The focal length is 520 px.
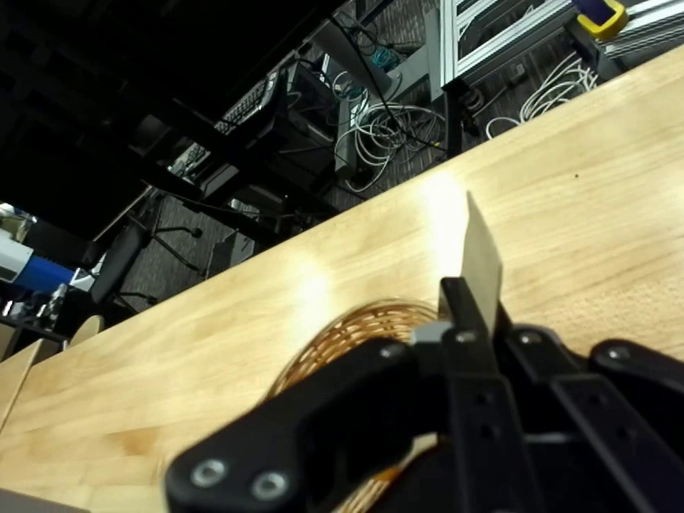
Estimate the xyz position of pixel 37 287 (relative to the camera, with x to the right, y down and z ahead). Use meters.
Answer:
(-1.919, 0.196, 3.439)

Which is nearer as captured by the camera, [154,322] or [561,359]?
[561,359]

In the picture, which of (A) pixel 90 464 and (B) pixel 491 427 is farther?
(A) pixel 90 464

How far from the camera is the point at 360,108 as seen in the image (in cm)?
220.7

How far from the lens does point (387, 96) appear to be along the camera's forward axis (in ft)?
6.988

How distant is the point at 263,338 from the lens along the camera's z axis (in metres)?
0.432

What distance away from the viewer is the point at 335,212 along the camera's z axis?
1636 mm

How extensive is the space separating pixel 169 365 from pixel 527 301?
0.398 metres

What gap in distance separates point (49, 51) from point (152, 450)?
1.075m

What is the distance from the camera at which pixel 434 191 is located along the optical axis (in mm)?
351

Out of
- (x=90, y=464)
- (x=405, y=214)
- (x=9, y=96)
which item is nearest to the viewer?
(x=405, y=214)

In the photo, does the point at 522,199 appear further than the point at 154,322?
No

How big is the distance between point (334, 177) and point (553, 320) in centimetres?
205.1

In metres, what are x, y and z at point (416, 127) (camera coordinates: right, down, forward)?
(0.283, -0.487, 1.963)

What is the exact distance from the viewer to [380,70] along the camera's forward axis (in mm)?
2116

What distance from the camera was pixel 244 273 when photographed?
50.6 cm

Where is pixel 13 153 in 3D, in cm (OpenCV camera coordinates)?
(-92.4, -29.1, 154.1)

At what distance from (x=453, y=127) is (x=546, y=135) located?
150.5 centimetres

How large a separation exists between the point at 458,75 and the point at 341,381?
185.0 cm

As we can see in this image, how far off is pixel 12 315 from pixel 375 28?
2.305 meters

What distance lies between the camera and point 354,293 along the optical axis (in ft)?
1.205

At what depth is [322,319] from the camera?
38.3cm

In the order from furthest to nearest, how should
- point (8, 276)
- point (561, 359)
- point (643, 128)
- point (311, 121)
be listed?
point (8, 276) → point (311, 121) → point (643, 128) → point (561, 359)
